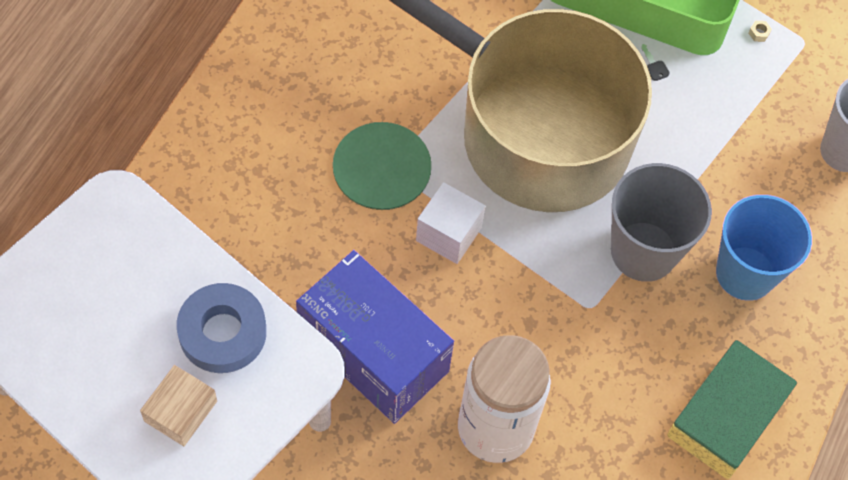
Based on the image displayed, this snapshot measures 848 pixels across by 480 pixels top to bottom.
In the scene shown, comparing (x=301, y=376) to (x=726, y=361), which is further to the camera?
(x=726, y=361)

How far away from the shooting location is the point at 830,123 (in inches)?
55.58

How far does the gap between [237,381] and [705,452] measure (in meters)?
0.415

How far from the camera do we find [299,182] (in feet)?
4.663

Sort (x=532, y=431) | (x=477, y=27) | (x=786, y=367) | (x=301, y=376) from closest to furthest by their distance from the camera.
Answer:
(x=301, y=376), (x=532, y=431), (x=786, y=367), (x=477, y=27)

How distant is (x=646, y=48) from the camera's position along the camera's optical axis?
4.934ft

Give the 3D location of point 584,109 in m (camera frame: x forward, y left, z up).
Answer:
(1.467, -0.158, 0.129)

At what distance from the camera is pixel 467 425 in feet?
4.144

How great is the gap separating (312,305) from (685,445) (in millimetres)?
350

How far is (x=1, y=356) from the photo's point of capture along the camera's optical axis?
1181 millimetres

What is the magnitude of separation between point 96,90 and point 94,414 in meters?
0.499

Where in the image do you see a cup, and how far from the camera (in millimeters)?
(656, 219), 1405 millimeters

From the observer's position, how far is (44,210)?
156.8cm

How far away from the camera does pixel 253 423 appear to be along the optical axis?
1.165 metres

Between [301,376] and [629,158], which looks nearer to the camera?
[301,376]

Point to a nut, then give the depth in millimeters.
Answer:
(757, 35), 1508 millimeters

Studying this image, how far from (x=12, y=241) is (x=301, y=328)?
464 mm

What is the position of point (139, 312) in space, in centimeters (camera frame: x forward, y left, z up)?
(120.3, 23.0, -5.9)

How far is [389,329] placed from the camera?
50.27 inches
